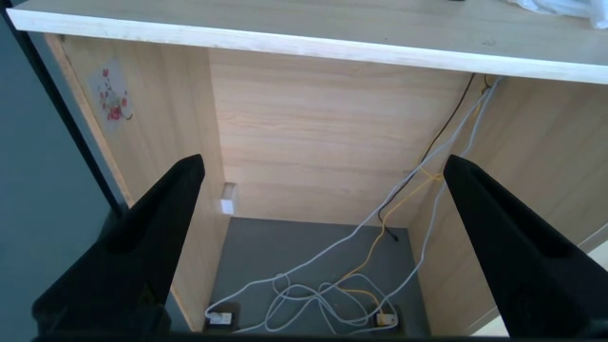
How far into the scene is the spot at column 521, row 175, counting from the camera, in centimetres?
The depth is 75.4cm.
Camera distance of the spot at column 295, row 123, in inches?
38.4in, roughly.
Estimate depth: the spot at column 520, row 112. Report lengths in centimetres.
I'd estimate 76.5cm.
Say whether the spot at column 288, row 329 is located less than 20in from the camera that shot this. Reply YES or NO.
NO
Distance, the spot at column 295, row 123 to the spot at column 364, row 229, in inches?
It comes to 23.4in.
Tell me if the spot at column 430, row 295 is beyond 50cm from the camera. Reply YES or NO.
YES
